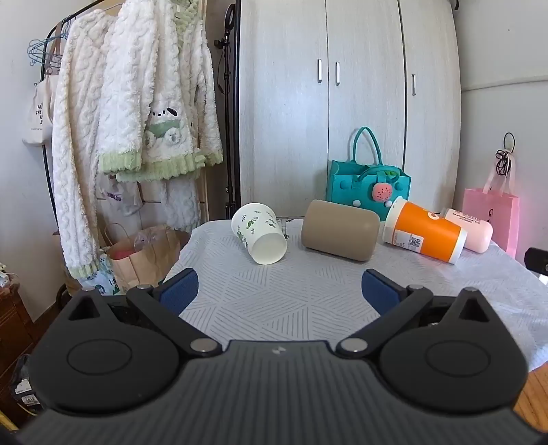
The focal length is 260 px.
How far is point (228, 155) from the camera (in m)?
1.116
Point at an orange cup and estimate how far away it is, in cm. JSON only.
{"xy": [411, 227], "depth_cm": 35.6}
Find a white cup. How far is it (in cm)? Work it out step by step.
Position in the image: (256, 226)
Edge pixels: (245, 245), (276, 221)
Size in the image = sqrt((276 - 245)^2 + (245 - 221)^2) = 39 px
Physical size: about 5.7 cm
Distance = focal length * physical size / size in the image = 260 * 5.7 / 39 = 38.0 cm
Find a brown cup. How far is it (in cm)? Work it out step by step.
Position in the image: (335, 229)
Edge pixels: (304, 220), (376, 238)
Size in the image = sqrt((376 - 304)^2 + (238 - 220)^2) = 74 px
Physical size: about 10.6 cm
Distance = focal length * physical size / size in the image = 260 * 10.6 / 74 = 37.2 cm
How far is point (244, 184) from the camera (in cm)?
100.5
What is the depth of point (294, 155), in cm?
97.8
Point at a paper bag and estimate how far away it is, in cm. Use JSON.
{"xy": [147, 266], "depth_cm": 84.9}
